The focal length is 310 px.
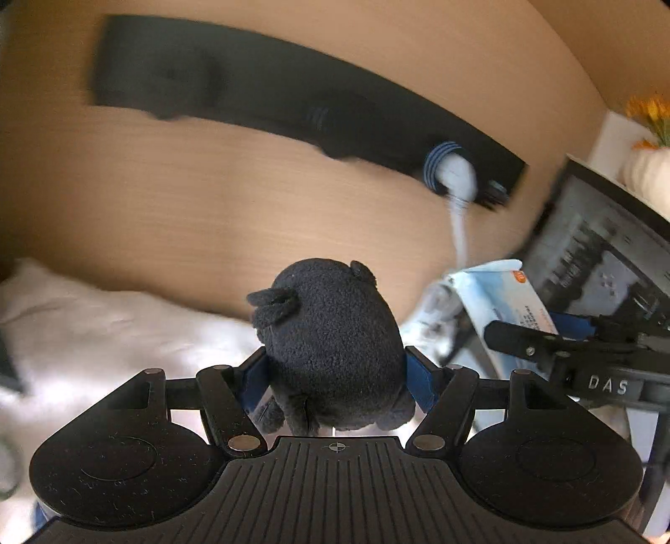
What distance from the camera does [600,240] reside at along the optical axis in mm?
311

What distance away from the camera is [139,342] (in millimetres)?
274

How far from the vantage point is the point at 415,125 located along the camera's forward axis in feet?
0.898

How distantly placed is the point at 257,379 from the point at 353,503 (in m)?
0.073

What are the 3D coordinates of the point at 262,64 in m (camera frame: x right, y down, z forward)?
(-0.058, -0.168, 0.199)

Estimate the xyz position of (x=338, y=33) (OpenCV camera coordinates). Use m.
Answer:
(0.002, -0.214, 0.212)

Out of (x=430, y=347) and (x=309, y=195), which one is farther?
(x=430, y=347)

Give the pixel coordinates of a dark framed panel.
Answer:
(594, 251)

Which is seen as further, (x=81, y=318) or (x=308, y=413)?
(x=81, y=318)

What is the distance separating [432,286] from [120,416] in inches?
15.68

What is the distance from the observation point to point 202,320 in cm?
32.1

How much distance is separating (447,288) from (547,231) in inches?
7.69

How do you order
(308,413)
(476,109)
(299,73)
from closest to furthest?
(308,413)
(299,73)
(476,109)

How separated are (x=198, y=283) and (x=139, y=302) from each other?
0.231 feet

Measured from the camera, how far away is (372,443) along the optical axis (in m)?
0.063

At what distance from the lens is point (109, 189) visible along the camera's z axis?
22.5 cm

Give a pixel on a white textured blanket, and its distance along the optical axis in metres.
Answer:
(109,330), 0.252 metres

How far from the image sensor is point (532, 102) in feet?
0.971

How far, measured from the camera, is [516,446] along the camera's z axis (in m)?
0.054
